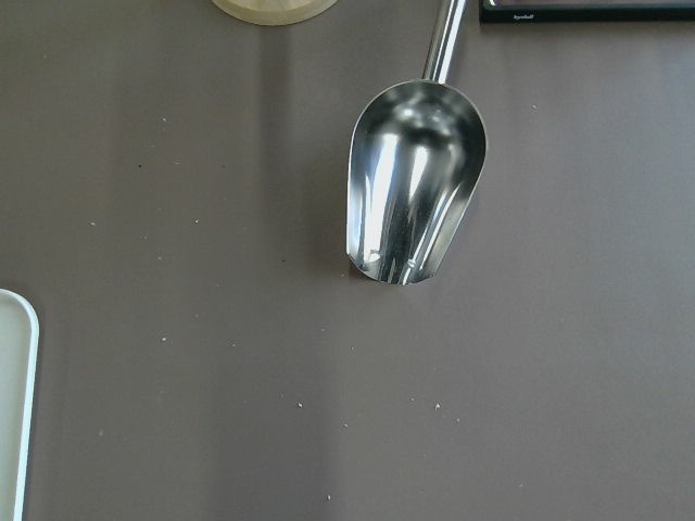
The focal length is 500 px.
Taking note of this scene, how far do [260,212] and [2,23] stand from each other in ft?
0.950

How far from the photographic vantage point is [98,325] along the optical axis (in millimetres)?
394

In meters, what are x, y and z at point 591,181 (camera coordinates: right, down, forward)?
(0.187, -0.059, 0.387)

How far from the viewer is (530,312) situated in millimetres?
376

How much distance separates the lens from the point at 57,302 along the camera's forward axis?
39.9cm

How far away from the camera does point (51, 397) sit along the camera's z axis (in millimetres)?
389

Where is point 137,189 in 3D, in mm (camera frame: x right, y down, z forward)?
(-172, -57, 408)

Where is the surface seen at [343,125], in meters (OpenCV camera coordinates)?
(-0.004, -0.108, 0.406)

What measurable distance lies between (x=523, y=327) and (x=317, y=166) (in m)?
0.202

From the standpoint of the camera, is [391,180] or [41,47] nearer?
[391,180]

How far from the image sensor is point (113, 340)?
39.2 centimetres

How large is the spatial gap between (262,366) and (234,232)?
0.107 metres

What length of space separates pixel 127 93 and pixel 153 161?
64 mm

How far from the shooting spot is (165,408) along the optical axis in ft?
1.255

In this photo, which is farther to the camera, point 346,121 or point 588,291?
point 346,121

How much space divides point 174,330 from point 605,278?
0.331m

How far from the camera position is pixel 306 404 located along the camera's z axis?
0.377 meters

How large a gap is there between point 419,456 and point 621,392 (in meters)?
0.154

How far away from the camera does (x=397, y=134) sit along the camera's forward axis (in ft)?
1.235

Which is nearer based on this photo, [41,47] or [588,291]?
[588,291]

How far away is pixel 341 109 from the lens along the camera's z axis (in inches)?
16.05
